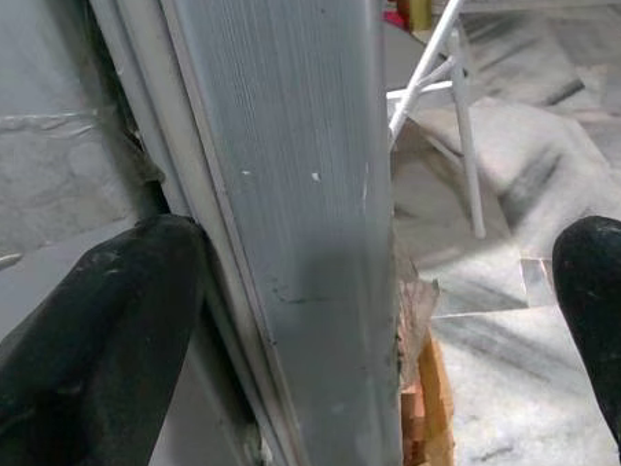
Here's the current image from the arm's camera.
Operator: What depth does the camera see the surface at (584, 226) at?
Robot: 9.6 centimetres
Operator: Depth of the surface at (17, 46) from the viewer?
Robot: 8.3 centimetres
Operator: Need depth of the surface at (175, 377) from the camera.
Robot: 9.2 centimetres
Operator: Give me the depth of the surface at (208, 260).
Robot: 10.8 centimetres
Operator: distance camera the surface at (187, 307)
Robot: 9.5 centimetres
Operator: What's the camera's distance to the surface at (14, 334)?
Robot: 6.9 centimetres
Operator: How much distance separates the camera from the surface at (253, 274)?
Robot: 10.9 centimetres
